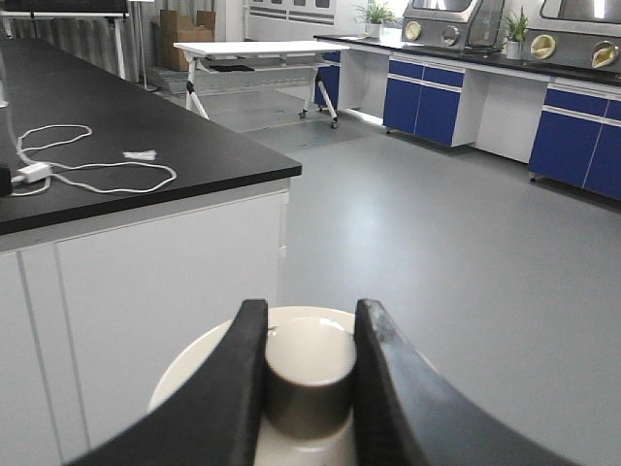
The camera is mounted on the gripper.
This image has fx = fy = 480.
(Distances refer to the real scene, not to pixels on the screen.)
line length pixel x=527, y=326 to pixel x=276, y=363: 2.03 m
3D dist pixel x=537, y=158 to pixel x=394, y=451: 3.65 m
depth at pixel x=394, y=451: 0.07 m
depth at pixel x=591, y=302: 2.08 m
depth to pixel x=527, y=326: 1.90 m
